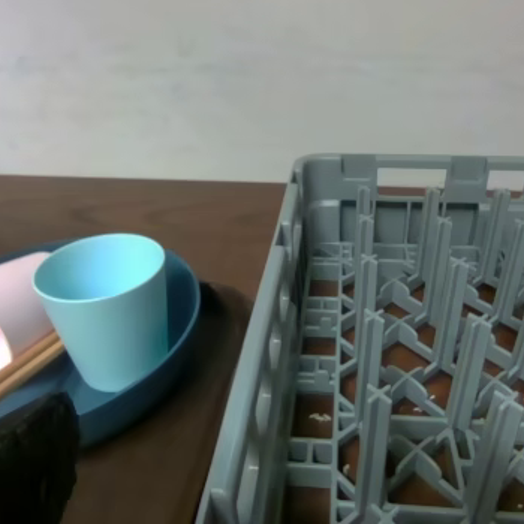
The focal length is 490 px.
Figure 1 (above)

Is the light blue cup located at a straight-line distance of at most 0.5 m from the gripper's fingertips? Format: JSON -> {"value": true}
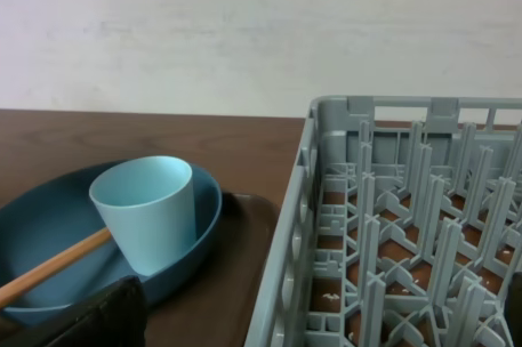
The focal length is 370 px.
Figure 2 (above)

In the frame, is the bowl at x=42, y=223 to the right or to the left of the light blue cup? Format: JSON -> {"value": "left"}
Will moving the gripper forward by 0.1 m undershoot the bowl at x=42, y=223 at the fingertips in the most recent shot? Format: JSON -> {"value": true}
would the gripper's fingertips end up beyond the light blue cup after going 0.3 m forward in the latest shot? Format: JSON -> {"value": true}
